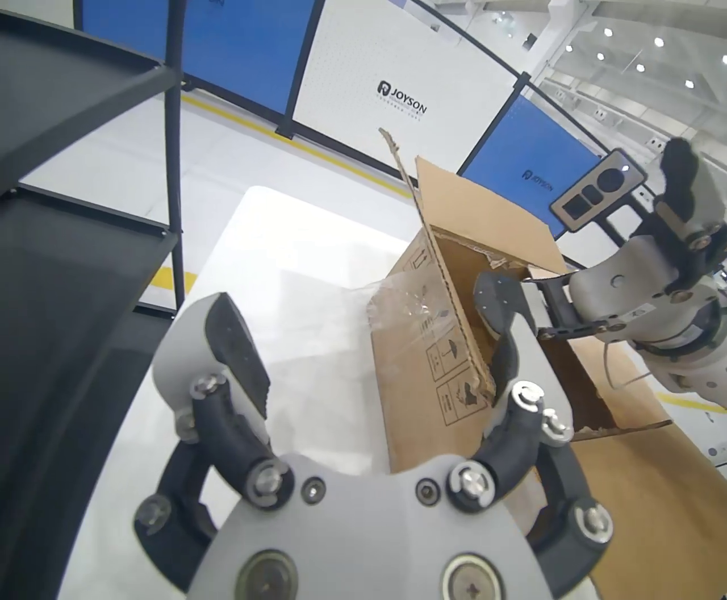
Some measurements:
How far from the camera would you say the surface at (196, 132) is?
64.0in
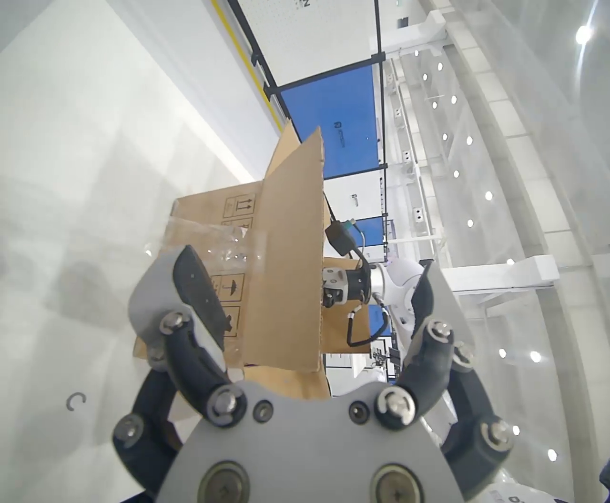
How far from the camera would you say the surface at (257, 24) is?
69.1in
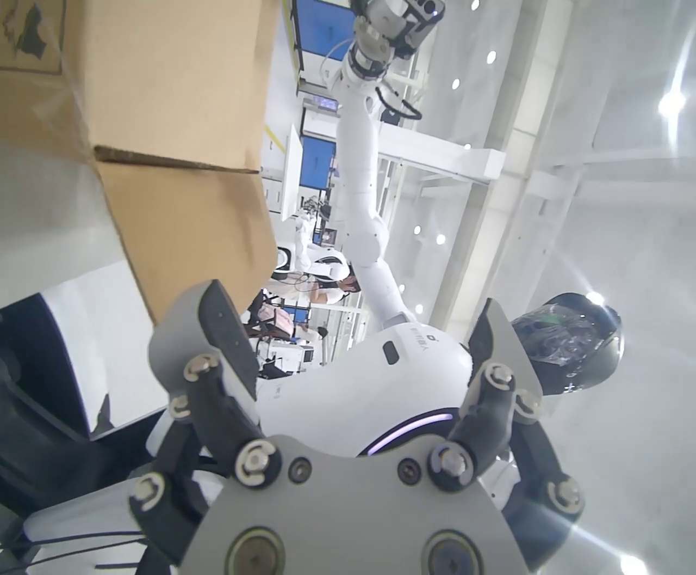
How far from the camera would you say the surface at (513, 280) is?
192.1in
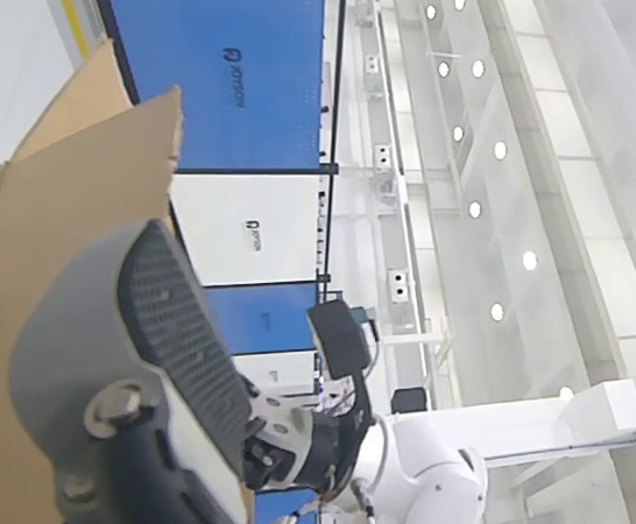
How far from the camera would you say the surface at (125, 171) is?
10.7in
